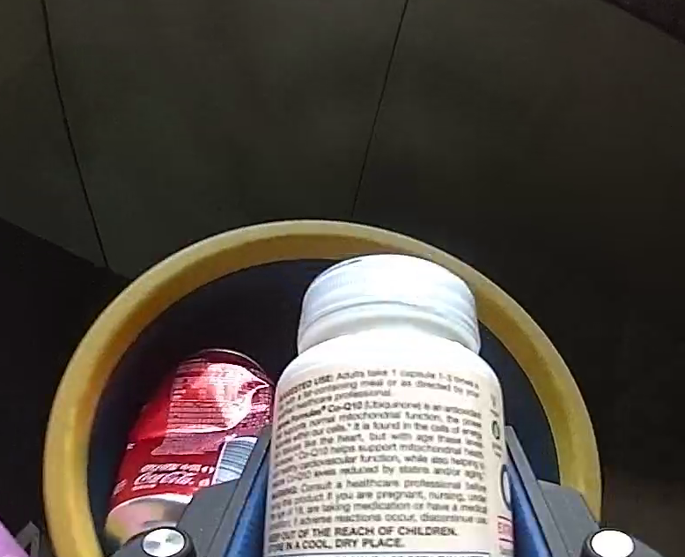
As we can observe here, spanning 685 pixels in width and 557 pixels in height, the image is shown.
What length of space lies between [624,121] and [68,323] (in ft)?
2.779

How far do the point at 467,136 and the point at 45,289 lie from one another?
76.8cm

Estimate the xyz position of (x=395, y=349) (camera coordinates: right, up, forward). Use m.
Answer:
(0.009, -0.012, 0.090)

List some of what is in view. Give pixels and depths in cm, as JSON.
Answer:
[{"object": "yellow-rimmed dark bin", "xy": [74, 402], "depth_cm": 18.9}, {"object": "white pill bottle", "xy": [386, 499], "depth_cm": 7.5}, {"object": "red cola can", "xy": [188, 437], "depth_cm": 20.1}]

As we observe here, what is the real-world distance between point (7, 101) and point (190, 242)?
34.7cm

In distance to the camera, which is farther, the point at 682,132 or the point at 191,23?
the point at 191,23

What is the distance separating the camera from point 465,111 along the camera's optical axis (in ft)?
1.405

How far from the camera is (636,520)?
81.8 centimetres

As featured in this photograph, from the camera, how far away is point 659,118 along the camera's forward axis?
0.357 m

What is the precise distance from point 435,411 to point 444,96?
388 mm

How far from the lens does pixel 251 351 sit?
11.00 inches

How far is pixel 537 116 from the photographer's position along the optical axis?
405 mm

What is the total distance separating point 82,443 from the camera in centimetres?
18.3

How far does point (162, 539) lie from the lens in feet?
0.242

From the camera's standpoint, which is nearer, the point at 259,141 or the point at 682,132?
the point at 682,132

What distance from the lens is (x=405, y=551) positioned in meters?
0.070

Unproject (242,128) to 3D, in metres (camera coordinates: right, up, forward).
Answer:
(-0.103, 0.153, 0.533)

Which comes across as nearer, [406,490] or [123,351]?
[406,490]
